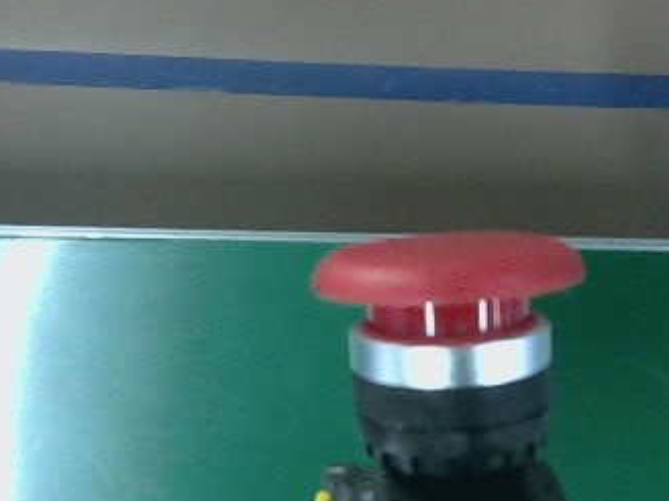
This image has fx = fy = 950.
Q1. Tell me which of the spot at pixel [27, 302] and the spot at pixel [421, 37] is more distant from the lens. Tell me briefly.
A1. The spot at pixel [421, 37] is more distant.

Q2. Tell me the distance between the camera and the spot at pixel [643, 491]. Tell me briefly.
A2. Looks like 0.234 meters.

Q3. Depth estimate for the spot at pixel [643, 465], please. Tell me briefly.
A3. It's 0.233 meters away.

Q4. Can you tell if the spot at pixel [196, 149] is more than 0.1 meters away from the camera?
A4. yes

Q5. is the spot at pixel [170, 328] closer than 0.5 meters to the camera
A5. yes

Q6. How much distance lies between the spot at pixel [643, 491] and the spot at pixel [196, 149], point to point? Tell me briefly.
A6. My estimate is 0.173 meters.

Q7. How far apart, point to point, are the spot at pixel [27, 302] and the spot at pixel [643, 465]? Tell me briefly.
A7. They're about 0.157 meters apart.

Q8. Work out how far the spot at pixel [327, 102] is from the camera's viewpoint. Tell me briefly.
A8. Roughly 0.308 meters from the viewpoint.

